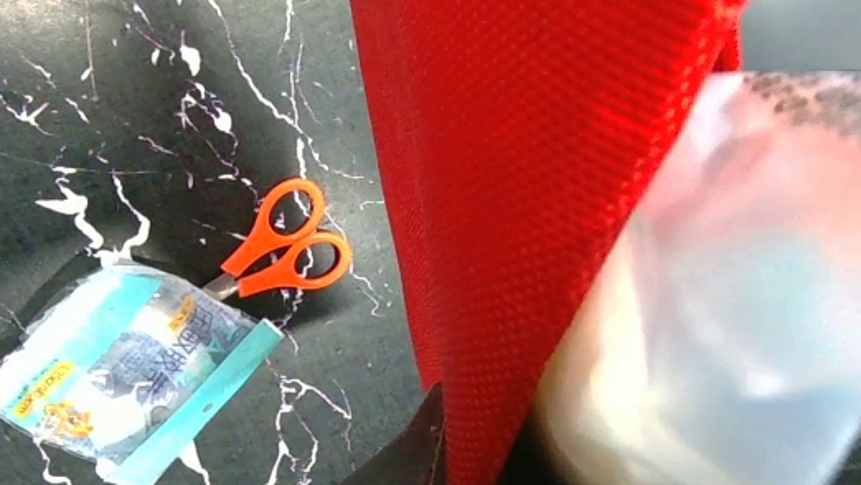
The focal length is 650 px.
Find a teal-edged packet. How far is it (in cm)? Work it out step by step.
Position in the image: (129, 363)
Endpoints: (52, 443), (193, 286)
Apparent size = √((193 - 52)² + (443 - 286)²) = 211 px
Physical size ≈ 7.0 cm
Depth = focal length × physical size / apparent size = 650 × 7.0 / 211 = 21.6 cm
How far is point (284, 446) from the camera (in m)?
0.28
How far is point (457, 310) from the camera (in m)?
0.08
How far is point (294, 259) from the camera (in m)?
0.26
